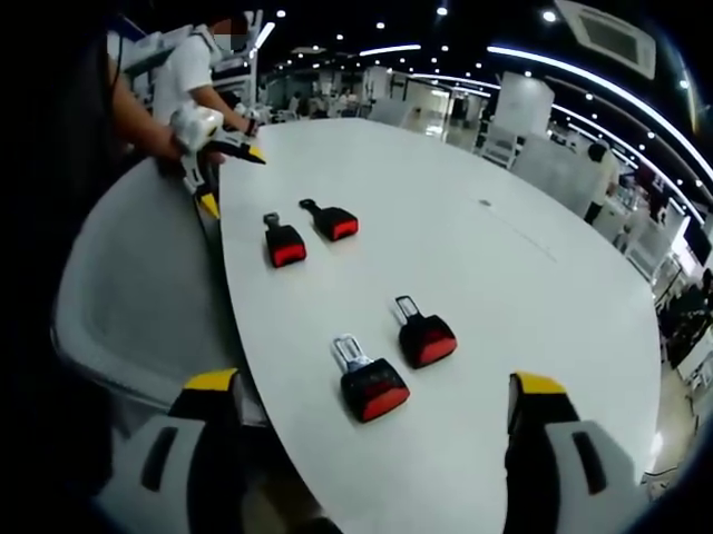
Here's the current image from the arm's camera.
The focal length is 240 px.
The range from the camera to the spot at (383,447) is 0.167 meters.
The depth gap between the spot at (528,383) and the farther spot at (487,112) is 3.768 meters.
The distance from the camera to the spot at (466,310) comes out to 0.289 meters.
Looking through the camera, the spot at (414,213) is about 0.467 meters away.
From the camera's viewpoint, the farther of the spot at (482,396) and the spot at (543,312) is the spot at (543,312).
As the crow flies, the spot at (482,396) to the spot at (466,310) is 0.118 meters.
